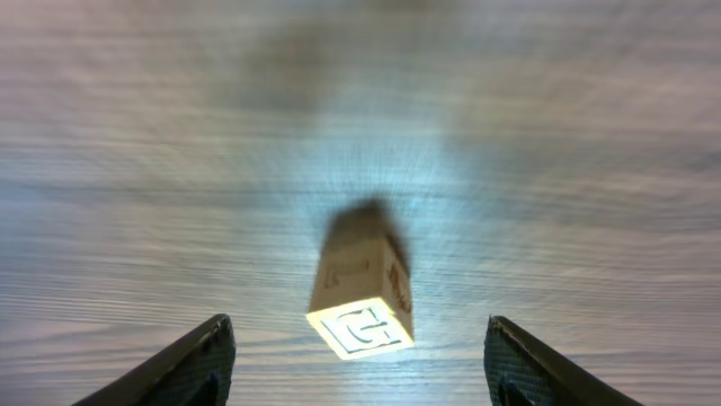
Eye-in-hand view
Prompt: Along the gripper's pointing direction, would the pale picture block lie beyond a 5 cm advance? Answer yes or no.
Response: No.

